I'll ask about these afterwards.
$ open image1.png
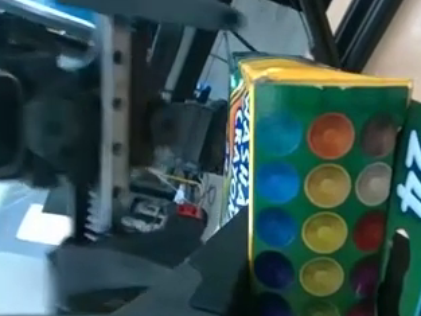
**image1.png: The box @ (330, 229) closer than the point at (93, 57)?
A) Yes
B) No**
A)

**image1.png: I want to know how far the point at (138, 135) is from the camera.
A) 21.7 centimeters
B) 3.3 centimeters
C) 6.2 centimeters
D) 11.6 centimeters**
A)

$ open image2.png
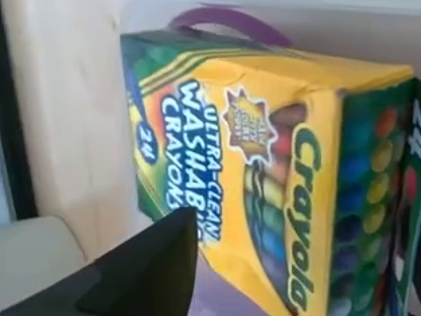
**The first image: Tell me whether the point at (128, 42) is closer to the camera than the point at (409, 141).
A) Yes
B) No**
B)

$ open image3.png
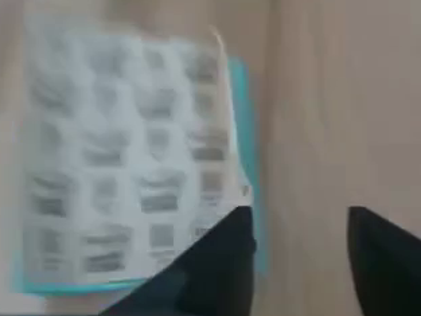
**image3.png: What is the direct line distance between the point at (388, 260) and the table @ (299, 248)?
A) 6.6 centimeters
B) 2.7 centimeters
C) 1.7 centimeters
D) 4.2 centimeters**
A)

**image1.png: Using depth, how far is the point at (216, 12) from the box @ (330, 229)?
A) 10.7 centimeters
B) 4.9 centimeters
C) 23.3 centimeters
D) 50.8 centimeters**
A)

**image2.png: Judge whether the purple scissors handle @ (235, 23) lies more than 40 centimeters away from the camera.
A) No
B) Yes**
A)

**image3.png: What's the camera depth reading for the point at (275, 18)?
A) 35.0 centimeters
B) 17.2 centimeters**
B)

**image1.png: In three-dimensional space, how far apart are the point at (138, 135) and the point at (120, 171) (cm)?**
2.1 centimeters

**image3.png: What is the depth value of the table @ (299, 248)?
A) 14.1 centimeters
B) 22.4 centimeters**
A)

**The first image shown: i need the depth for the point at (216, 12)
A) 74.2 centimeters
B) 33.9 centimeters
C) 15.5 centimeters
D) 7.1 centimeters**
C)

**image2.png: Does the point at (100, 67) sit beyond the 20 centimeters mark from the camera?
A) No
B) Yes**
B)

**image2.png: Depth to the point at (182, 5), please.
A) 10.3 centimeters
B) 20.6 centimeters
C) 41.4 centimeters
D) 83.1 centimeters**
B)

